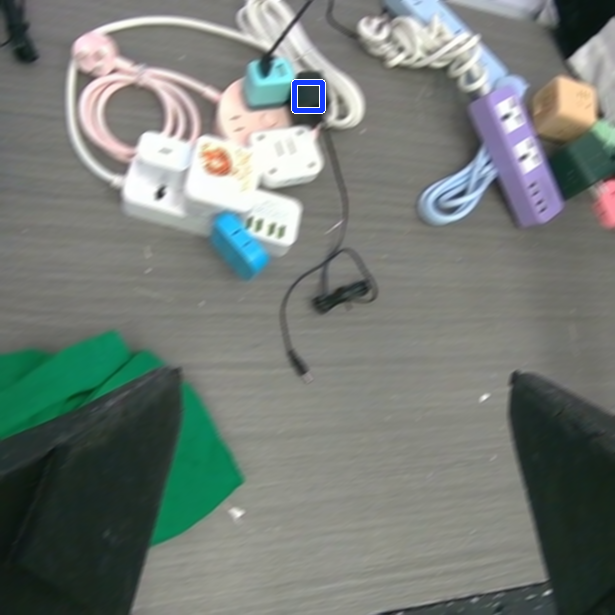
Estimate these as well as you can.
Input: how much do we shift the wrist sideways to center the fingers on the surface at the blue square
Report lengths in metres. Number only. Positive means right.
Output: -0.040
